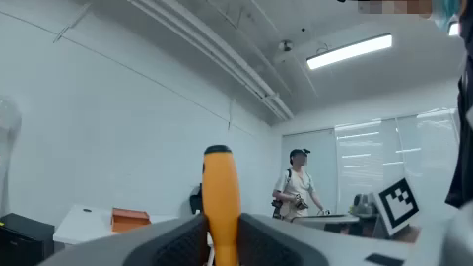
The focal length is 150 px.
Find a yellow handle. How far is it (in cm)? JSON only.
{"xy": [220, 186], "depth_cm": 10.5}
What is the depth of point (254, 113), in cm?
302.9
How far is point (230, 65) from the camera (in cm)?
194.1
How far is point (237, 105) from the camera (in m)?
2.665
